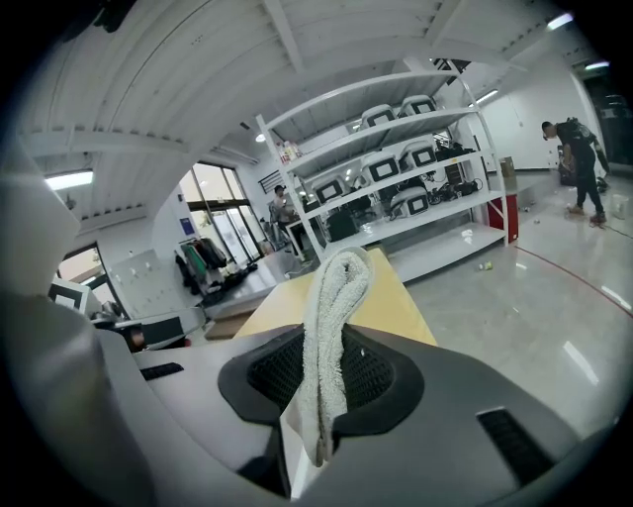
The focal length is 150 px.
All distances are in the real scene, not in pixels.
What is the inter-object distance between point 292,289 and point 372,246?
0.870 metres

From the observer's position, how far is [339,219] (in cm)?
141.0

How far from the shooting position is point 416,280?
4.491ft

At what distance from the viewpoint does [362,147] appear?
1.268 metres

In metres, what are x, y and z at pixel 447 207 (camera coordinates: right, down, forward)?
(1.109, -0.395, 1.080)

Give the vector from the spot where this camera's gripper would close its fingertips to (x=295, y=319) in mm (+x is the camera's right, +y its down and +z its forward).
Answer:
(-80, 158, 334)

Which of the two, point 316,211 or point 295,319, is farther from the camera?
point 316,211

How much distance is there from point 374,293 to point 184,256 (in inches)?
147.26

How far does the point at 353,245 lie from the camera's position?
120.7 centimetres

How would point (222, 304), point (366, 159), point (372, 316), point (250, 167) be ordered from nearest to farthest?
1. point (372, 316)
2. point (366, 159)
3. point (222, 304)
4. point (250, 167)

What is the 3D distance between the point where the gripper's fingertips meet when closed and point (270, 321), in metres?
0.467

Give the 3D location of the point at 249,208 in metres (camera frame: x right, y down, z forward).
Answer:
(-3.400, -2.015, 6.405)

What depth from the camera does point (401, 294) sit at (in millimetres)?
331

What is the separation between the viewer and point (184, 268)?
251.6 centimetres

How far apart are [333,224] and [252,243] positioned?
211.53 inches

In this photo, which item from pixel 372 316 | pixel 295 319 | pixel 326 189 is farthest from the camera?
pixel 326 189

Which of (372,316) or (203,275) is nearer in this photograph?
(372,316)

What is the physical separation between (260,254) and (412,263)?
590.6cm

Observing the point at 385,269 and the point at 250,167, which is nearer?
the point at 385,269

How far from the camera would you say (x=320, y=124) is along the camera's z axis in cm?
127.5

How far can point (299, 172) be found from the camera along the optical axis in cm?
134.1

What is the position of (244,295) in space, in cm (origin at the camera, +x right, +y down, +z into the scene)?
(-138.8, 77.7, 242.8)

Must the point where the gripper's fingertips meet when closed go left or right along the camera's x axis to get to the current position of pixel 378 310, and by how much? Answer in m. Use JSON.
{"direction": "right", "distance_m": 0.134}

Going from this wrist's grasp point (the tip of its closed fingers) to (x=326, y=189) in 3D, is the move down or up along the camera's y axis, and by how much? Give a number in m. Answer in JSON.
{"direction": "up", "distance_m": 0.615}

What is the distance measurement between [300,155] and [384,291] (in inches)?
47.77

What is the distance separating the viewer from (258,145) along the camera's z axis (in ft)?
19.050

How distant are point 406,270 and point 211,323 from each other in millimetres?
3537
